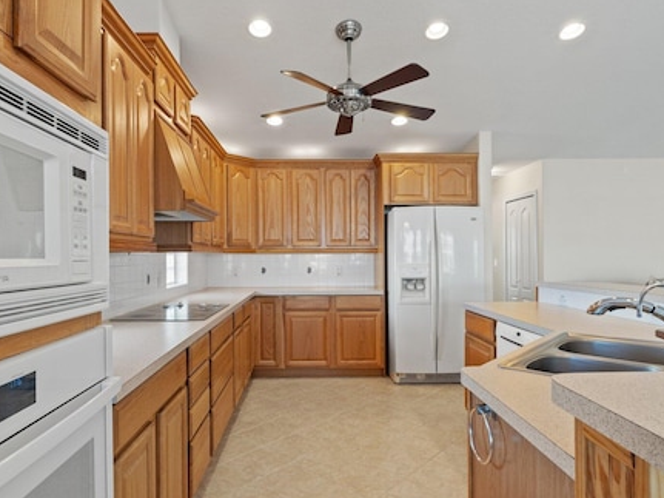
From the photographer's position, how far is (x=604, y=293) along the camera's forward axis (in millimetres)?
2400

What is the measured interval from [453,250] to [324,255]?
4.81 feet

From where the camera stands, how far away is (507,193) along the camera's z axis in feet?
20.1

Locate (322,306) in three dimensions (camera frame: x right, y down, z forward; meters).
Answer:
(-0.11, 0.58, 4.05)

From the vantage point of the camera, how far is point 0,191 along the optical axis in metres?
0.58

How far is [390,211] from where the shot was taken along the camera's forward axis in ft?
13.1

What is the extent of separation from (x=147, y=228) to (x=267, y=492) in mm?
1452

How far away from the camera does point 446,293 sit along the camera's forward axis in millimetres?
3876

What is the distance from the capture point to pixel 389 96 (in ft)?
12.1

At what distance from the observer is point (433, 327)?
152 inches

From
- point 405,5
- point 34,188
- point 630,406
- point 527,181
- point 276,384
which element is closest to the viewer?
point 630,406

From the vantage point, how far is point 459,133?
4.25 m

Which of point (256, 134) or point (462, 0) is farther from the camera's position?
point (256, 134)

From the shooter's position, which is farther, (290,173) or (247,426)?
(290,173)

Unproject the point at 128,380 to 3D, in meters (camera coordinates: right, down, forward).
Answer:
(-0.57, 0.37, 1.09)

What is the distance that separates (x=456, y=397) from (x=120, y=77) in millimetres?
3323

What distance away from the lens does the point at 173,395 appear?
153 cm

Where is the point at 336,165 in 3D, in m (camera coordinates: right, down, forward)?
(0.04, -0.89, 4.35)

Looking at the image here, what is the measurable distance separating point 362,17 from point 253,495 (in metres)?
2.96

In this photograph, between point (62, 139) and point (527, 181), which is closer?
point (62, 139)

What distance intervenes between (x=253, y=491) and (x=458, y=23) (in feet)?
10.6

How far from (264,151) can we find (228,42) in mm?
1727

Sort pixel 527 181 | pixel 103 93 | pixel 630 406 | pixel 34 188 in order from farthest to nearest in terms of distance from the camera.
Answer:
pixel 527 181, pixel 103 93, pixel 34 188, pixel 630 406
